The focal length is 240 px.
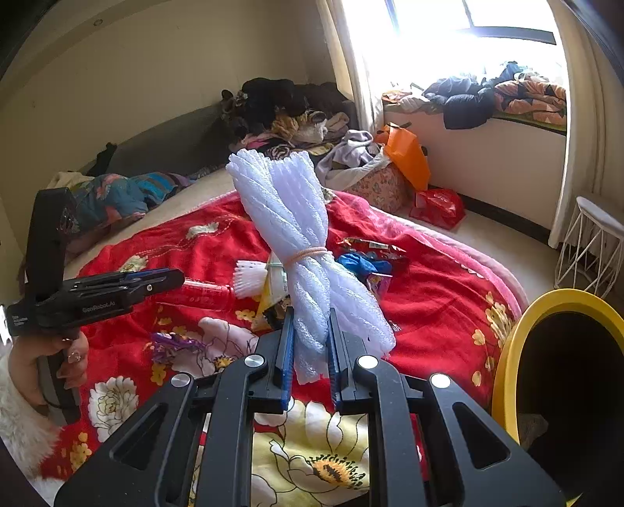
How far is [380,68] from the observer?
1429mm

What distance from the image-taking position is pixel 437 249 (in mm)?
321

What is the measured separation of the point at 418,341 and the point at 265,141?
1712mm

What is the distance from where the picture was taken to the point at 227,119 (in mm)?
1573

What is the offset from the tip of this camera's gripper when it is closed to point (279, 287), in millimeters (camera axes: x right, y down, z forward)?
(-34, -3, 126)

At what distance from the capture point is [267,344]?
9.1 centimetres

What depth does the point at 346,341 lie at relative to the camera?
3.72 inches

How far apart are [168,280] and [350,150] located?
1414 mm

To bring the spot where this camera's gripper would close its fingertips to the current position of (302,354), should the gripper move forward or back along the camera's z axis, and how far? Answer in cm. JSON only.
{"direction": "back", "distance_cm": 2.2}

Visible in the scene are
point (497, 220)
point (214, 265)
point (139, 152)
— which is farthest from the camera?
point (139, 152)

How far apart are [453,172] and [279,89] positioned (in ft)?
4.428

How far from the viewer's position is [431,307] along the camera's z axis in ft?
0.781

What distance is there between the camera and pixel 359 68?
1340mm

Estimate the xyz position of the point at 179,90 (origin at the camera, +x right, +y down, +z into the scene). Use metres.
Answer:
(-1.267, -1.608, 1.635)

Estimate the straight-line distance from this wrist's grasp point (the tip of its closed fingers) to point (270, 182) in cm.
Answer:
8.7

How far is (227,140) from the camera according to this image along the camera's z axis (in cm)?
188.2

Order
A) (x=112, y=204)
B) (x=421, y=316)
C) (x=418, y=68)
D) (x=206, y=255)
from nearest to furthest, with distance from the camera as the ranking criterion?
(x=421, y=316) → (x=206, y=255) → (x=112, y=204) → (x=418, y=68)

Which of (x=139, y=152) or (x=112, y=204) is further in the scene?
(x=139, y=152)

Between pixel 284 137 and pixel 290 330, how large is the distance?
5.730 ft

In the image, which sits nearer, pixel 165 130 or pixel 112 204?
pixel 112 204

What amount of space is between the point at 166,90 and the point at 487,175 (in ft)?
9.028

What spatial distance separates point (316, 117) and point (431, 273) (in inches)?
64.77

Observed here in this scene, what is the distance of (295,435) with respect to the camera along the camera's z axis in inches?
6.14

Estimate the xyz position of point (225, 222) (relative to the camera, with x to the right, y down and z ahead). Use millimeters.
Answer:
(-208, -82, 555)

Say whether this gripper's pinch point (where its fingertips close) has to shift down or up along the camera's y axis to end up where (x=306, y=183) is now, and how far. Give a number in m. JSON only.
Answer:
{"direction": "up", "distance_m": 0.082}

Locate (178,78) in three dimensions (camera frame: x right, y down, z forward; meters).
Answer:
(-1.295, -1.735, 1.578)

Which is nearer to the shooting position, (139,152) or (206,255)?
(206,255)
